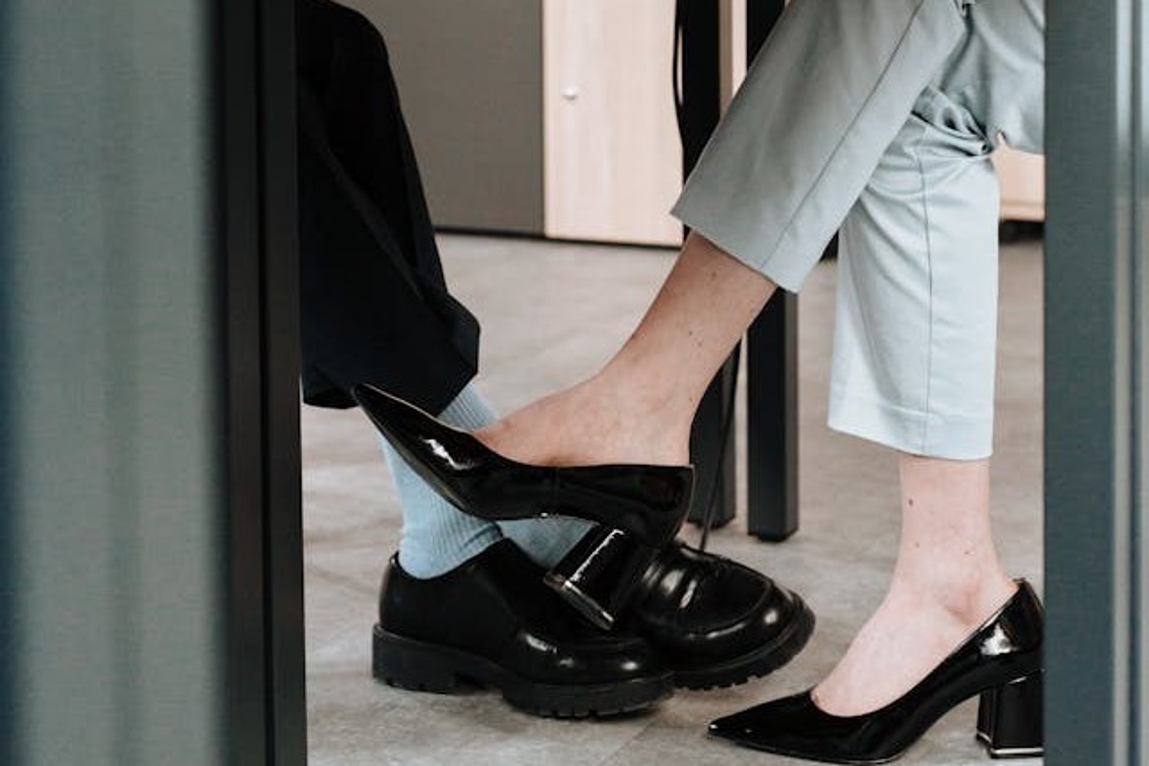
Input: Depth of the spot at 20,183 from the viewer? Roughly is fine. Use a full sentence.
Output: Seen from the camera, the spot at 20,183 lies at a depth of 5 feet.
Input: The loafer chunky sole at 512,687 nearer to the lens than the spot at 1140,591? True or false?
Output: False
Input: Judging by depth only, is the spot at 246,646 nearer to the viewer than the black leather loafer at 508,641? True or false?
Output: True
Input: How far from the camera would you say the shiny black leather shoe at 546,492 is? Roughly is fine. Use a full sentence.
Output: The distance from the camera to the shiny black leather shoe at 546,492 is 7 feet.
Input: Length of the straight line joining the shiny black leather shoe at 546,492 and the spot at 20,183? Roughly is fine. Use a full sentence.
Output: Taking depth into account, the shiny black leather shoe at 546,492 and the spot at 20,183 are 2 feet apart.
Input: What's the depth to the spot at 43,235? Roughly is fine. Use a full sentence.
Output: From the lens, the spot at 43,235 is about 5 feet away.
